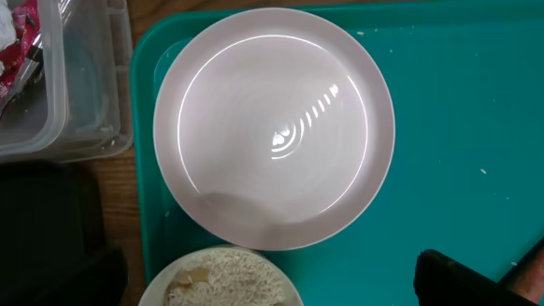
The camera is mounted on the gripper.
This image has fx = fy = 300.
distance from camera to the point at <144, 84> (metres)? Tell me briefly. Roughly 0.241 meters.
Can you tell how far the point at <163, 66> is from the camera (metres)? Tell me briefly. Roughly 0.249 meters from the viewpoint.
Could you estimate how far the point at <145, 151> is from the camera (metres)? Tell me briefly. I'd say 0.239 meters.
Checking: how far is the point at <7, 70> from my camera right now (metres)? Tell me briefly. 0.221 meters or so.
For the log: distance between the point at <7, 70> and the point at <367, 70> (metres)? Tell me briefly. My estimate is 0.271 meters.
